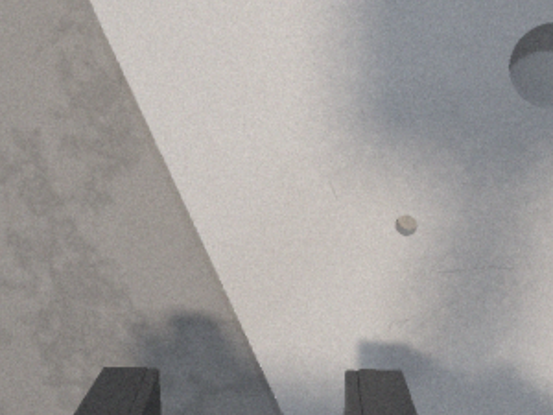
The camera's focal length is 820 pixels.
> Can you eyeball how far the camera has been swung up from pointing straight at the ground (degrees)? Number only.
24
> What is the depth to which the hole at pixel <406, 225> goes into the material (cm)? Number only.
0.4
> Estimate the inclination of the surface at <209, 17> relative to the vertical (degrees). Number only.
90
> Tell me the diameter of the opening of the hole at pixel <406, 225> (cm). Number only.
0.4
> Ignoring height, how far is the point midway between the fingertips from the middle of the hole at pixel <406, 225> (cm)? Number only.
4.2
